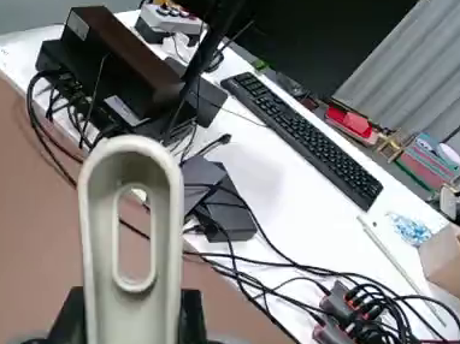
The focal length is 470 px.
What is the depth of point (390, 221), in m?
1.017
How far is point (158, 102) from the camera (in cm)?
78.4
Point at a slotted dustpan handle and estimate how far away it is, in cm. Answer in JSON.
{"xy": [131, 313], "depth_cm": 14.7}
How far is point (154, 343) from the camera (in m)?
0.146
